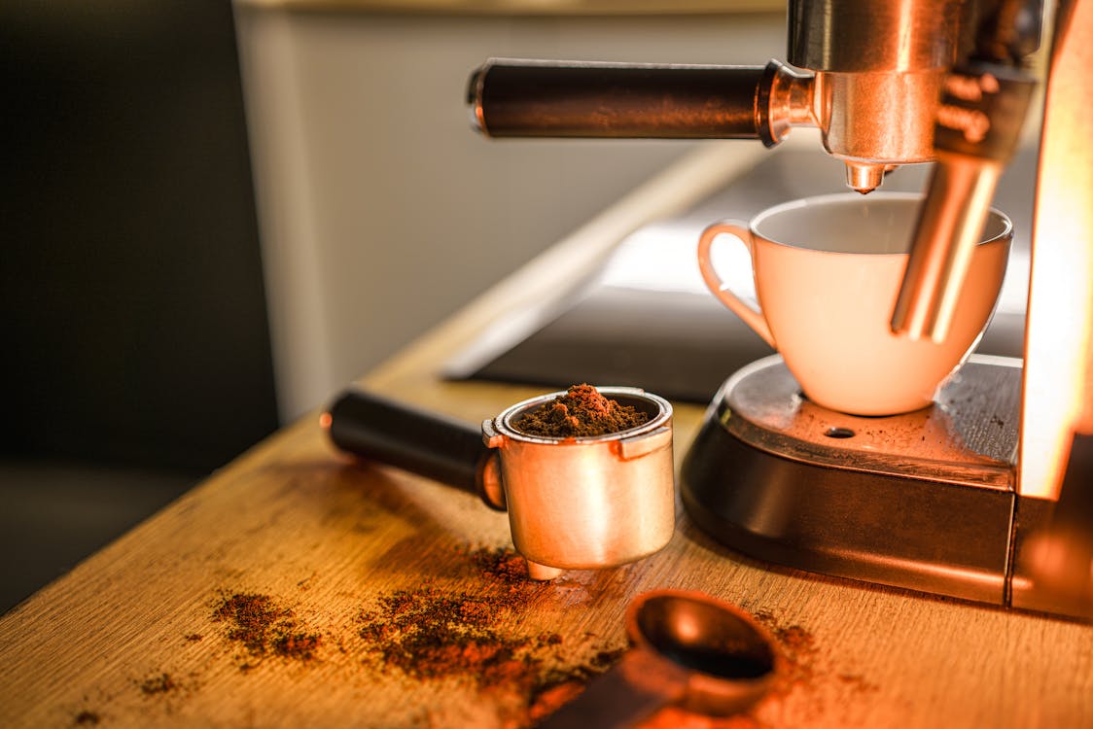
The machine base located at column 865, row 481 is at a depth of 0.581 m.
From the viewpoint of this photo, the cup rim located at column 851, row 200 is 0.645 m away.
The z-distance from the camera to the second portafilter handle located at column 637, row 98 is 0.590 m.
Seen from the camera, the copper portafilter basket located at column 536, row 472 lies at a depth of 0.561 m.
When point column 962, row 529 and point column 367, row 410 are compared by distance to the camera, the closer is point column 962, row 529.
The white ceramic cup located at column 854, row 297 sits 0.578 m from the camera.
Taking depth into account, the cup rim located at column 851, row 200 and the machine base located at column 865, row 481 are 0.125 m apart.
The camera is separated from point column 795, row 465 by 0.592 m.
